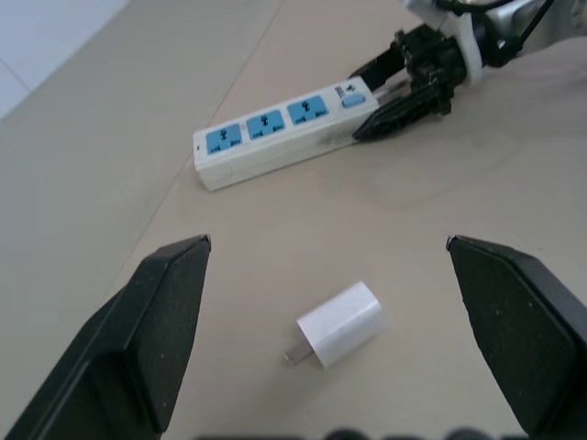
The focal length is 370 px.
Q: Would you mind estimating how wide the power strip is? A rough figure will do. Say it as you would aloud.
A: Two inches.
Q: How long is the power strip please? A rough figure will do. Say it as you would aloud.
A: Seven inches.
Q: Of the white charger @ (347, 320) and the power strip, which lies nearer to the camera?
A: The white charger.
